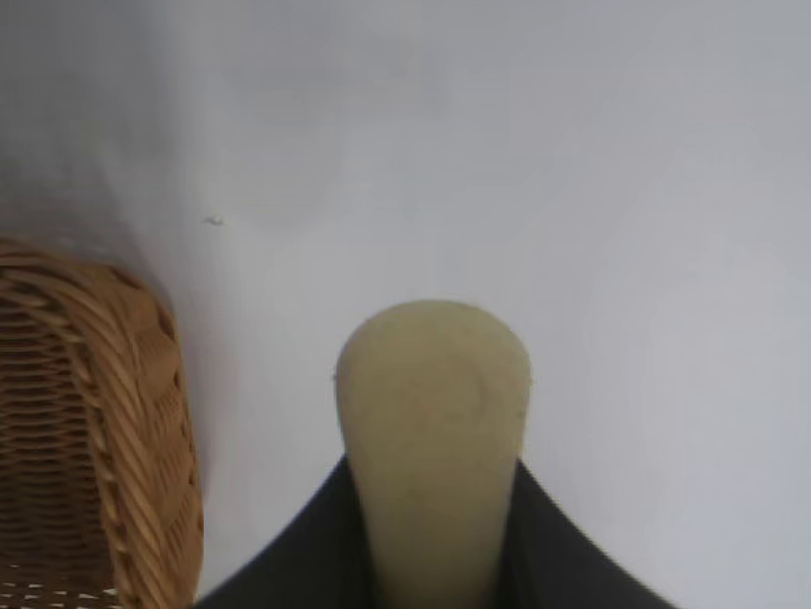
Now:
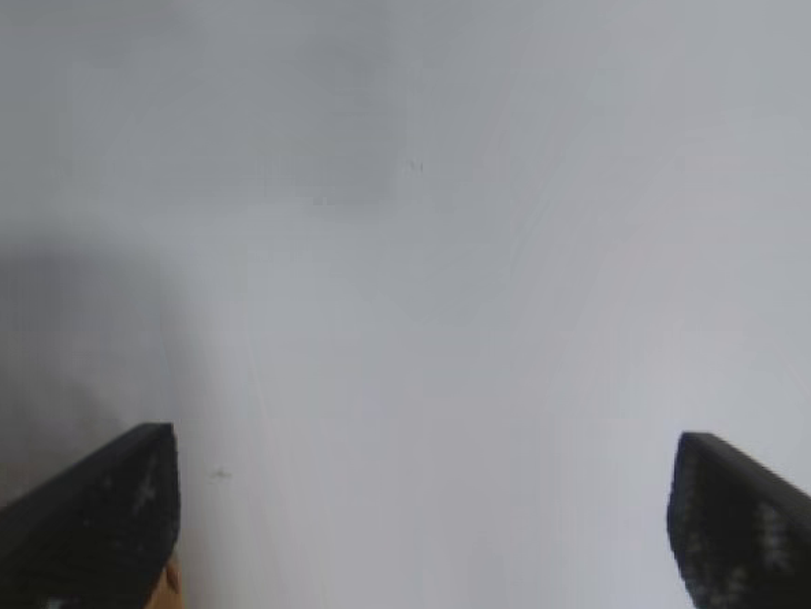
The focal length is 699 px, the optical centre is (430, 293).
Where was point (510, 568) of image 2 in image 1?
[528, 314]
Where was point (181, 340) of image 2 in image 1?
[170, 55]
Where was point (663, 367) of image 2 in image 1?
[711, 84]
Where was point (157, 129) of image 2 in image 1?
out of view
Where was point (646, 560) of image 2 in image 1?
[676, 305]
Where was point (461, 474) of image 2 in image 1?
[477, 209]
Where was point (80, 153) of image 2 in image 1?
out of view
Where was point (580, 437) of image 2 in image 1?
[610, 167]
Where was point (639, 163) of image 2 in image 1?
out of view
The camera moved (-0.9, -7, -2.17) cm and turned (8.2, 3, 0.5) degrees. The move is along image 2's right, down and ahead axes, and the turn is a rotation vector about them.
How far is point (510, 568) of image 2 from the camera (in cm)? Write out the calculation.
Match in image 1: (528, 314)
Lens distortion: small
Without the rotation = (528, 314) rotated by (-8.2, -3, -0.5) degrees = (493, 414)
Disparity in y = 414 − 568 = -154 px
Pixels from centre = 414 − 293 = 121 px
Depth = (focal length × move down − pixels from centre × move ahead) ÷ disparity = (699 × (-7) − 121 × (-2.17)) ÷ (-154) = (-4893 − (-262.57)) ÷ (-154) = -4630.43 ÷ (-154) = 30.1 cm
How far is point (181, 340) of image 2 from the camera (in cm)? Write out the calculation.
Match in image 1: (170, 55)
Lens distortion: small
Without the rotation = (170, 55) rotated by (-8.2, -3, -0.5) degrees = (136, 161)
Disparity in y = 161 − 340 = -179 px
Pixels from centre = 161 − 293 = -132 px
Depth = (focal length × move down − pixels from centre × move ahead) ÷ disparity = (699 × (-7) − (-132) × (-2.17)) ÷ (-179) = (-4893 − 286.44) ÷ (-179) = -5179.44 ÷ (-179) = 28.9 cm
